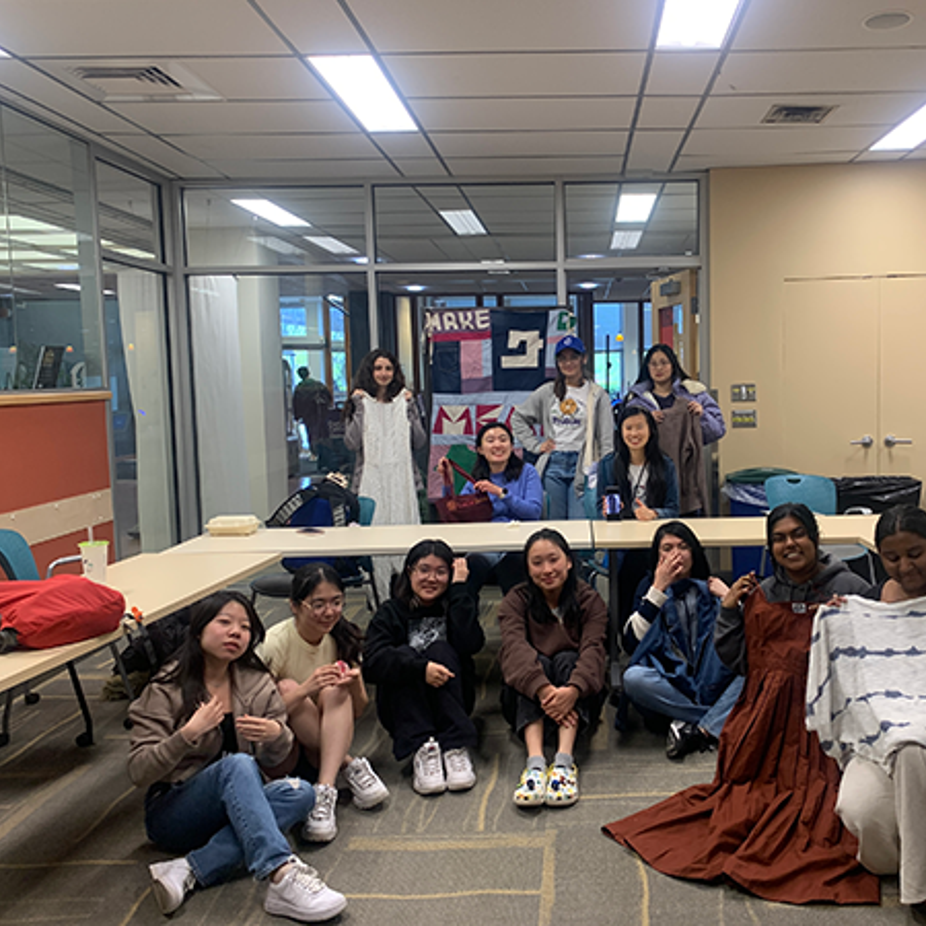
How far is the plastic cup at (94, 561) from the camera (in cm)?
293.8
